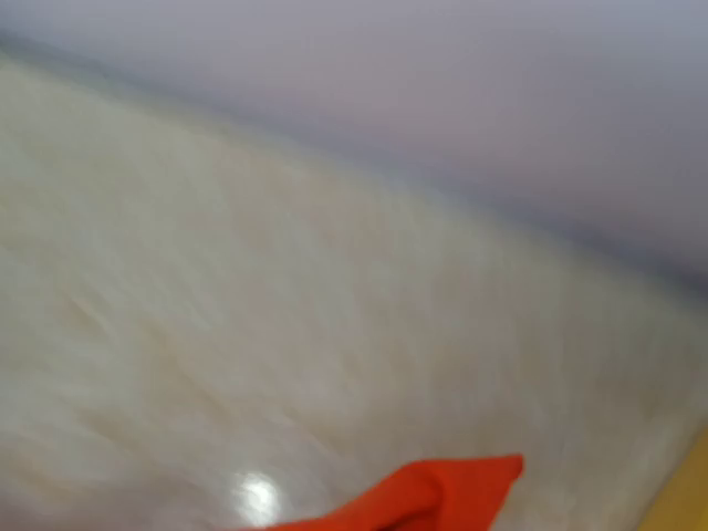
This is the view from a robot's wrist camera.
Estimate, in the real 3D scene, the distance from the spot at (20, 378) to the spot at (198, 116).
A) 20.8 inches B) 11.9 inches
B

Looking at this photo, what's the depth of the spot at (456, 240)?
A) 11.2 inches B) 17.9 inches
B

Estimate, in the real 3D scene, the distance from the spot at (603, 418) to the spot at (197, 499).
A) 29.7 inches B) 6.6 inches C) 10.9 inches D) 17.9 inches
C

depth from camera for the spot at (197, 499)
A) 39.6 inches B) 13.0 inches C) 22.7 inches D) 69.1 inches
B

